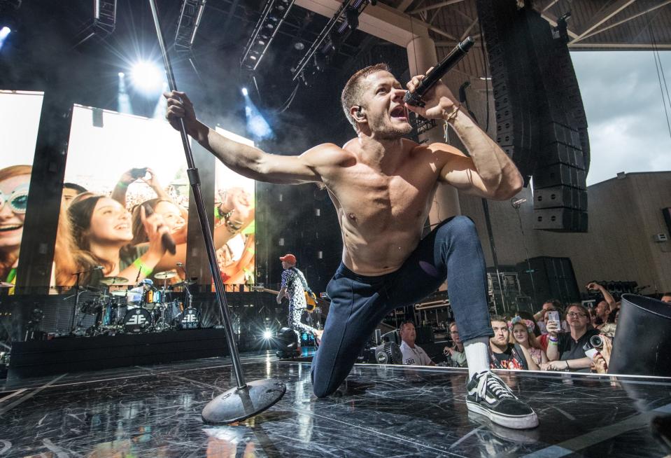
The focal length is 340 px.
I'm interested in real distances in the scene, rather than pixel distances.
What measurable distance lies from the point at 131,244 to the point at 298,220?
536cm

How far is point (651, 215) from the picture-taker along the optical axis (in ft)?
38.7

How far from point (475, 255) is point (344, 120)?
33.9ft

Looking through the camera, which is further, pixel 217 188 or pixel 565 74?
pixel 217 188

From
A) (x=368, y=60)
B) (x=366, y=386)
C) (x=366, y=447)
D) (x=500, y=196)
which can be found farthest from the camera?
(x=368, y=60)

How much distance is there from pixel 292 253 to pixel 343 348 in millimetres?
10442

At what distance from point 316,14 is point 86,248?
795 cm

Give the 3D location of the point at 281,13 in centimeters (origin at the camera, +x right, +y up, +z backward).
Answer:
(-108, 433, -693)

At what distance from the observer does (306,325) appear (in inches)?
202

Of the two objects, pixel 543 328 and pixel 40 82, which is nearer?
pixel 543 328

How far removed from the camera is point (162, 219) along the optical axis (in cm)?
907

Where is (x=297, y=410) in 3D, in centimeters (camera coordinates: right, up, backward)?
(-15, -71, -134)

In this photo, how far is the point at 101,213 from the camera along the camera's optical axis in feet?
27.2

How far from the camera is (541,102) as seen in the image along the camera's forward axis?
4.75m

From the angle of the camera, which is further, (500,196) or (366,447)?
(500,196)

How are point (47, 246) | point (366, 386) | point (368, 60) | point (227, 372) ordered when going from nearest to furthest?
point (366, 386) → point (227, 372) → point (47, 246) → point (368, 60)

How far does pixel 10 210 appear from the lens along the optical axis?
7449 millimetres

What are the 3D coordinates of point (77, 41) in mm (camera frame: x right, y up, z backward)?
(-6257, 4536, -8344)

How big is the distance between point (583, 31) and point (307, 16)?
7285mm

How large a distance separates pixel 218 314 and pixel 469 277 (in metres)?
8.61

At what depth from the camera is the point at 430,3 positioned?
874 cm

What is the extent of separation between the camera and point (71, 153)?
322 inches

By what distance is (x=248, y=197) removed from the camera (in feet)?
34.8
